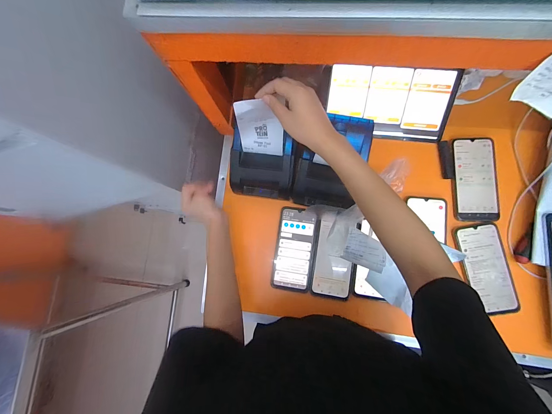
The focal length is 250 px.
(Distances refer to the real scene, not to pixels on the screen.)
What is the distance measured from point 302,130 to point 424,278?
23.5cm

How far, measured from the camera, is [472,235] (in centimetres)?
49.5

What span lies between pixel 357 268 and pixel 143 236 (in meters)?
1.35

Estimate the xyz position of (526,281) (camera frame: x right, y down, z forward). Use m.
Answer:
(0.477, 0.143, 0.479)

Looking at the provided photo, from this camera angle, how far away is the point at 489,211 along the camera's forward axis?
49.7cm

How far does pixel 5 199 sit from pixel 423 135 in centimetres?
105.4

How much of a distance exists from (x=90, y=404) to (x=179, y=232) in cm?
107.8

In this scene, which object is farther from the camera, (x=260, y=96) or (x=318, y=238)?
(x=318, y=238)

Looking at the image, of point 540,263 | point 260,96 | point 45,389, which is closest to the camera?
point 260,96

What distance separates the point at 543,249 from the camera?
0.46 meters

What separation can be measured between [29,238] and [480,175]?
2399 mm

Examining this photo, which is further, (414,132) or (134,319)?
(134,319)

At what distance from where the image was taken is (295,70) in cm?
52.8

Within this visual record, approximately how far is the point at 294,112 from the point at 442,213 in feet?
1.26

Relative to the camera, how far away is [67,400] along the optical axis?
4.671ft

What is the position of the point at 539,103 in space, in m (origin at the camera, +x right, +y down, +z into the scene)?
(0.320, -0.125, 0.305)

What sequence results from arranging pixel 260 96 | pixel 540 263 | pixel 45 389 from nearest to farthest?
pixel 260 96
pixel 540 263
pixel 45 389

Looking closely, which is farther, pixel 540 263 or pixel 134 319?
pixel 134 319

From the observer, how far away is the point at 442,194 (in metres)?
0.51

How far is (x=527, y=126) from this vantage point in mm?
491

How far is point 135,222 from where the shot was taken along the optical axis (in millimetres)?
1489

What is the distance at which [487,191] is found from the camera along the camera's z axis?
0.50 meters

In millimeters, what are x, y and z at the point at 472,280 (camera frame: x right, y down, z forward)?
(380, 143, 487)
